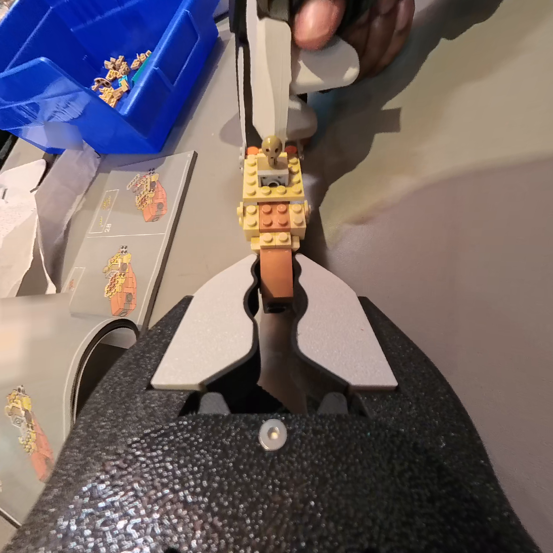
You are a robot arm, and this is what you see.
Between the tan round knob at (272, 146) and the grey table at (448, 269), how far is it?
[A] 0.25 m [B] 0.53 m [C] 0.11 m
Answer:
[C]
What's the distance to the tan round knob at (272, 146) from the camera position?
[A] 0.19 m [B] 0.11 m [C] 0.06 m [D] 0.03 m
Answer:
[B]
Which is the more faraway one, the open instruction booklet at (134, 224) or the grey table at (448, 269)?
[A] the open instruction booklet [B] the grey table
Answer:
[A]
please estimate depth for the spot at (36, 200)
[A] 0.15 m [B] 0.25 m
Answer:
[B]
Distance to the spot at (4, 177) exceeds distance to the spot at (260, 423) by how much?
[A] 0.52 m [B] 0.78 m [C] 1.16 m [D] 0.35 m
Answer:
[D]
